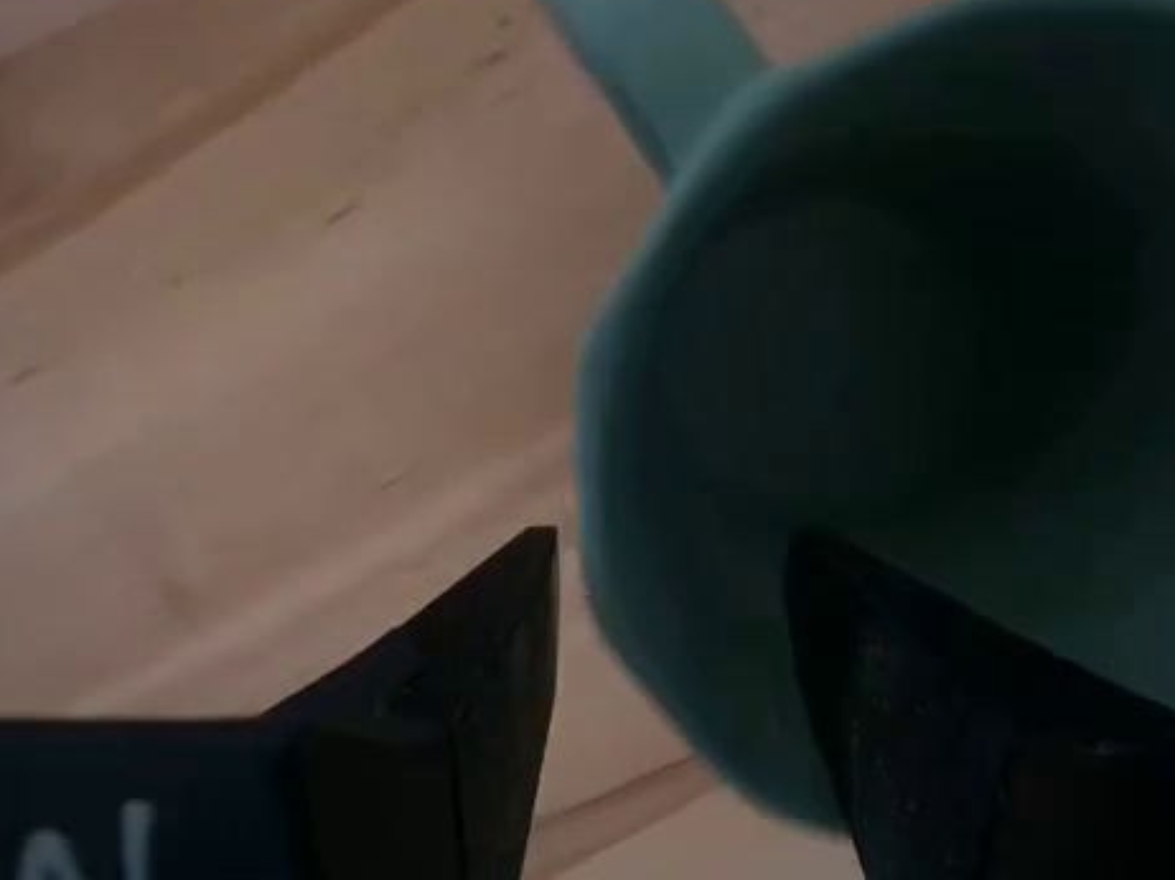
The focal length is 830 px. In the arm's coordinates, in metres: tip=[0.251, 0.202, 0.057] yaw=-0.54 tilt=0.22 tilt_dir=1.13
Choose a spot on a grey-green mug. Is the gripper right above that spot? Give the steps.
Grey-green mug: pixel (901, 380)
Where the gripper would land: (666, 478)
Offset right in the picture ~ 0.046 m
Offset up in the picture ~ 0.023 m
Picture right, in the arm's axes = (cos(yaw), sin(yaw)) = (cos(-0.54), sin(-0.54)) = (0.858, -0.514)
Picture up, in the arm's axes = (-sin(yaw), cos(yaw)) = (0.514, 0.858)
Move = offset right * picture right + offset up * picture up = 0.046 * (0.858, -0.514) + 0.023 * (0.514, 0.858) = (0.051, -0.004) m
Target = tip + move = (0.251, 0.202) + (0.051, -0.004) = (0.302, 0.198) m
Distance to move = sqrt(0.051**2 + (-0.004)**2) = 0.051 m
Lined up (within 0.02 m)? 0.051 >= 0.02, so no
